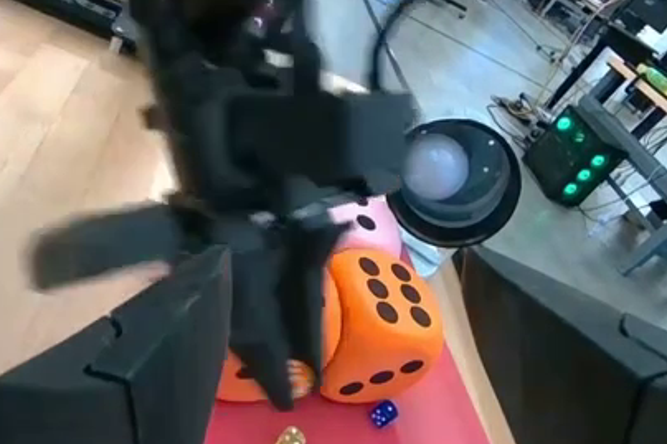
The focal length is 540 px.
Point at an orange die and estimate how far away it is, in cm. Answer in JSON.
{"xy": [390, 347], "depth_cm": 33.6}
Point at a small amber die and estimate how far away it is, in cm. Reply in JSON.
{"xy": [291, 443], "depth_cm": 32.8}
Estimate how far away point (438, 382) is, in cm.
43.5
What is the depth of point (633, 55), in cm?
355.6
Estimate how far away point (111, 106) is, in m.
0.51
